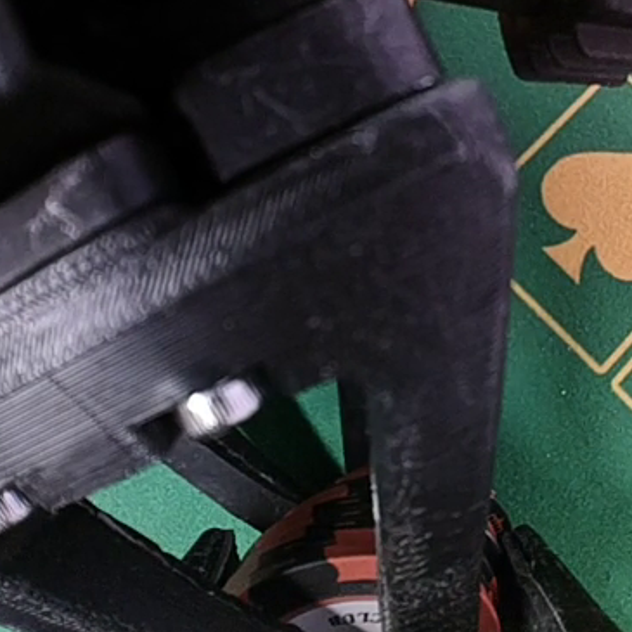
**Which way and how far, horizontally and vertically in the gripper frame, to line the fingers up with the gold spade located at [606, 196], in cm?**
Right by 5.0 centimeters and up by 4.9 centimeters.

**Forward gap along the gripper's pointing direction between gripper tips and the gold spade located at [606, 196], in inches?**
About 1.9 inches.

